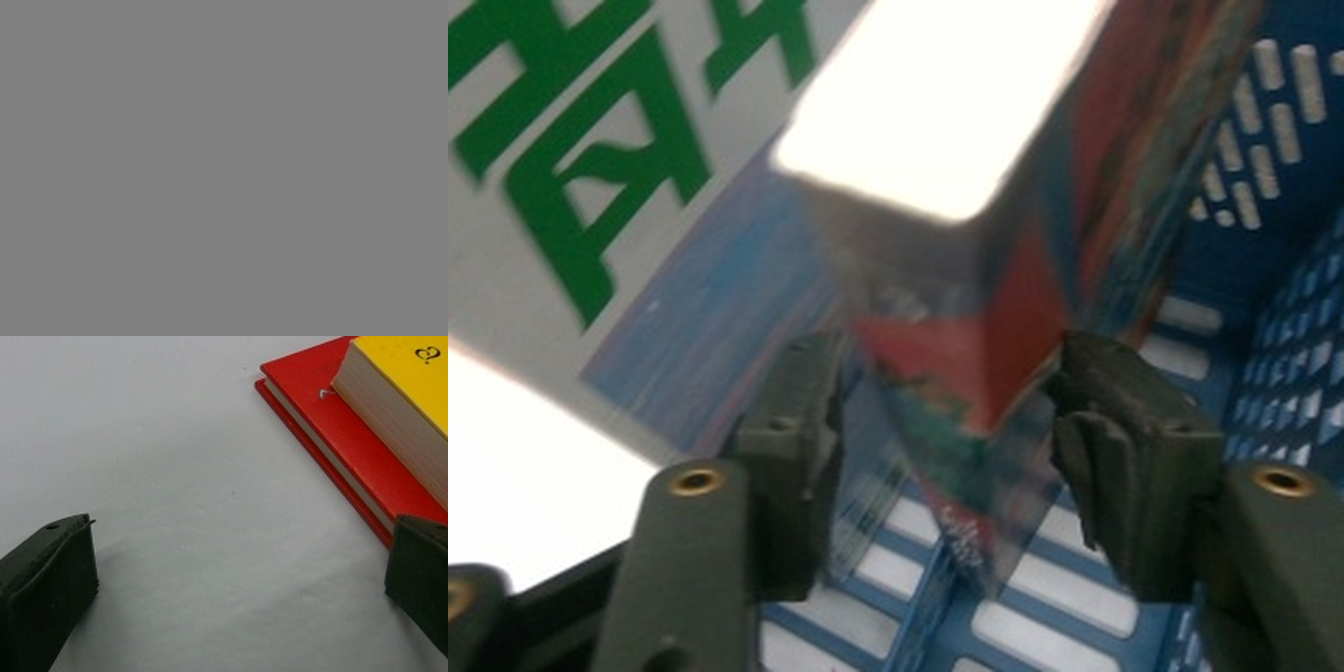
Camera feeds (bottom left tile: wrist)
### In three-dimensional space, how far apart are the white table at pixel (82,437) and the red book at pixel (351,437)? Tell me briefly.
Looks like 96mm.

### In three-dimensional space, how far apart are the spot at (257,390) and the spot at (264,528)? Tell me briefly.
Looks like 61mm.

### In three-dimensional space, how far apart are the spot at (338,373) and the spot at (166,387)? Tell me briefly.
Looks like 66mm.

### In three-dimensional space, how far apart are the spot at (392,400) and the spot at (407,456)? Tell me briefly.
Looks like 18mm.

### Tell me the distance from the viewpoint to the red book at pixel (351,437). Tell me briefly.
Depth: 111mm.

